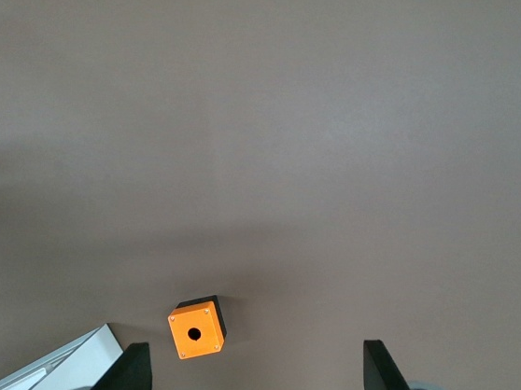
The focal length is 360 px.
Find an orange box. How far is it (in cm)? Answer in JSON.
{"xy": [197, 326], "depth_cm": 58.9}
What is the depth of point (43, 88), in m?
0.607
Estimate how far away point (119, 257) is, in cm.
64.3
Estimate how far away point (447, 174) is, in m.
0.606
